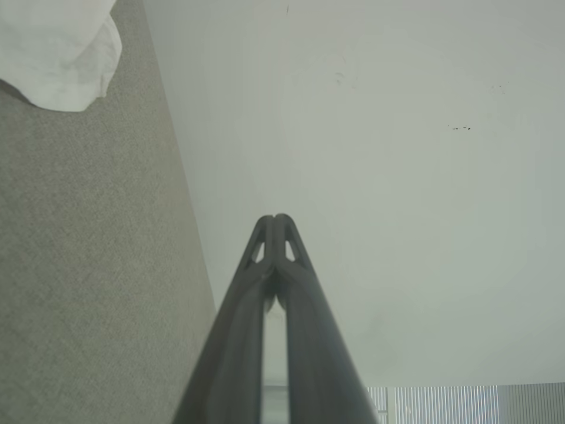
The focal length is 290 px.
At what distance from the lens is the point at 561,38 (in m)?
0.46

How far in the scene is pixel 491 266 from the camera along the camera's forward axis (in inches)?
29.71

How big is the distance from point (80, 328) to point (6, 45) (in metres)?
0.17

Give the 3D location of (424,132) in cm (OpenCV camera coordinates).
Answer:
(28.2, -15.8, 56.1)

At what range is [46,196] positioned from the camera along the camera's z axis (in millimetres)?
161

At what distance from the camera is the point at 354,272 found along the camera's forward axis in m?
0.79

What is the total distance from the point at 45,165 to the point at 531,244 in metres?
0.96

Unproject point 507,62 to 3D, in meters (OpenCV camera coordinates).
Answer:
(0.402, -0.267, 0.483)

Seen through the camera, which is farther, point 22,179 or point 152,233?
point 152,233

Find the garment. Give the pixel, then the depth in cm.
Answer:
[40, 53], 15.1 cm

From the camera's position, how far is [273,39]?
0.47 metres

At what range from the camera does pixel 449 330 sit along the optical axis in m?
0.89

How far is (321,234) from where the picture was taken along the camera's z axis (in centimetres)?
71.3

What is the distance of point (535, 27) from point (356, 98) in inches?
12.64

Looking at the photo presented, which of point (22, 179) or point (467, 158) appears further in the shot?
point (467, 158)

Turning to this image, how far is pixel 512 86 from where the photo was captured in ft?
1.66

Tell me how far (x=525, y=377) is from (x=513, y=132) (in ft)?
3.10
